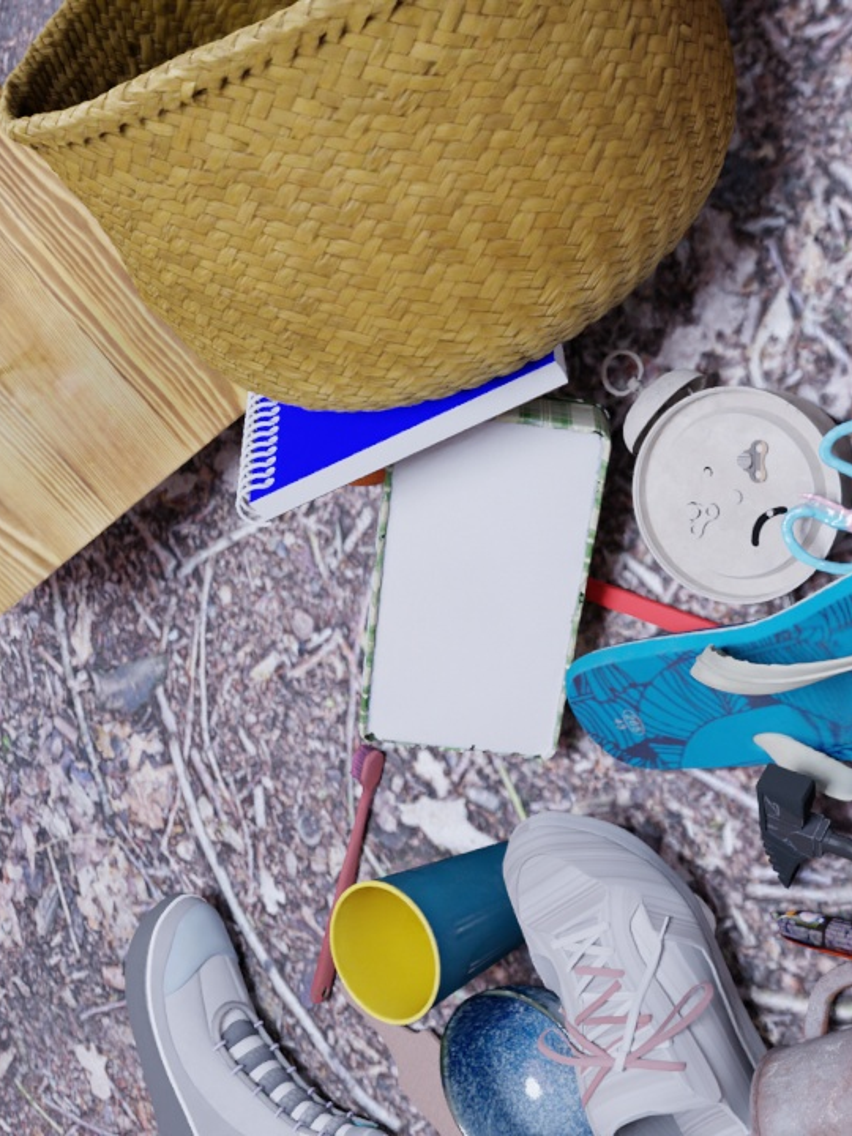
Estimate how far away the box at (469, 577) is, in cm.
77.2
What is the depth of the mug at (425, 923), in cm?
81.8
